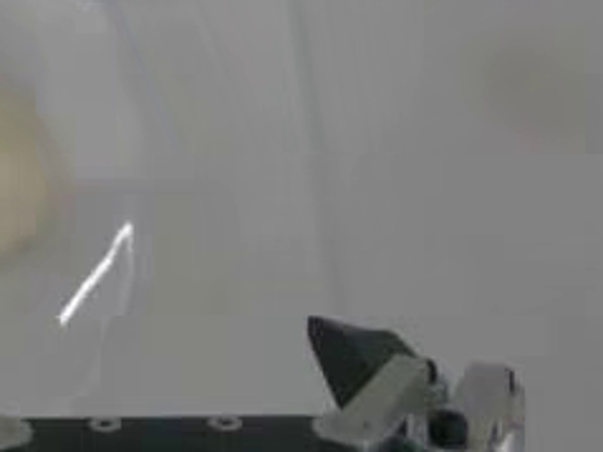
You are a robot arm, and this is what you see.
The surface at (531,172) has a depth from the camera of 18.3 inches.
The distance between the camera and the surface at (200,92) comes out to 19.4 inches.
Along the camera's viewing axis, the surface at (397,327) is 20.3 inches out.
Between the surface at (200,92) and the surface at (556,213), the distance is 7.9 inches.
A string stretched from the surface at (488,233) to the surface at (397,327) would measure 3.1 inches.
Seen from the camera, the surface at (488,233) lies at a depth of 18.9 inches.
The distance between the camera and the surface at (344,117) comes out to 20.7 inches.
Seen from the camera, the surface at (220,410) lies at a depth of 18.7 inches.
